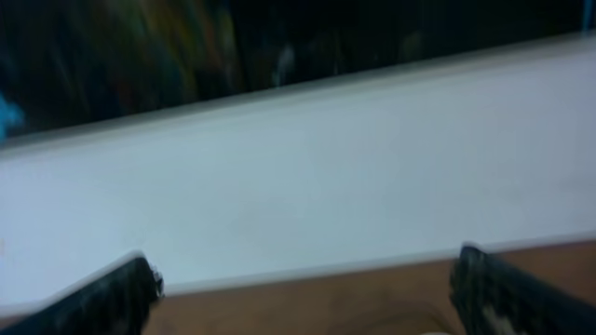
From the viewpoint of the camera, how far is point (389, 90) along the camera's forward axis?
0.518 m

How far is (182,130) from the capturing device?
0.555 metres

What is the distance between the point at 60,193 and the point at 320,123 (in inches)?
21.39

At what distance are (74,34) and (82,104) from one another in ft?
0.420

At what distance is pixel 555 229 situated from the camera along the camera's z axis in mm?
597

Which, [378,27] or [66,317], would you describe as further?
[378,27]

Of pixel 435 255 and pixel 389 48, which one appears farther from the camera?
pixel 435 255

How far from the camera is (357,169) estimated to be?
1.839ft

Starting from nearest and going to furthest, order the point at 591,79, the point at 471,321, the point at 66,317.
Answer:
the point at 66,317
the point at 471,321
the point at 591,79

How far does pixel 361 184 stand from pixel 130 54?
1.621 feet

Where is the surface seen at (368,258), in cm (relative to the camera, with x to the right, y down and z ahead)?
(15.3, 19.3, 63.0)

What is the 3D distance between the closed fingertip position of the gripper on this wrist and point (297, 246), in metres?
0.539

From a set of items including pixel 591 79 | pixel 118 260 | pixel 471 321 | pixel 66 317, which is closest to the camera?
pixel 66 317

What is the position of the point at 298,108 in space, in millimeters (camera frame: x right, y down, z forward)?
(6, -101, 530)

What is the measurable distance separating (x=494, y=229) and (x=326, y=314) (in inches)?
14.94

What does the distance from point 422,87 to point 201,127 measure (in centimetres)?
39.5

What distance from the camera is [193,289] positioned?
66.9 centimetres

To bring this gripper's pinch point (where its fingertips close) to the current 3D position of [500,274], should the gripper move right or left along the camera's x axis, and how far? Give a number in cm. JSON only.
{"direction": "right", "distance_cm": 5.1}

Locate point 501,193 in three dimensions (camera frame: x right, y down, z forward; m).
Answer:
(0.401, 0.053, 0.582)

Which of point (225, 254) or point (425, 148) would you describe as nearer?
point (425, 148)

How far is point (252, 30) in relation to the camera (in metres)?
0.530

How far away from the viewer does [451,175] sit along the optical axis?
575 millimetres

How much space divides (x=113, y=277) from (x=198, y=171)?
1.697ft

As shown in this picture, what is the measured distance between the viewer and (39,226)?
2.094ft

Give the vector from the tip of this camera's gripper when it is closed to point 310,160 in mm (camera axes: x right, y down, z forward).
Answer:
(29, -45, 463)

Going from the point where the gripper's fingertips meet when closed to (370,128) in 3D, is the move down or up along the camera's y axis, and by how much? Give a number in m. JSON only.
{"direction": "up", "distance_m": 0.101}

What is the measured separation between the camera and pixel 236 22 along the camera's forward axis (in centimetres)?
52.9
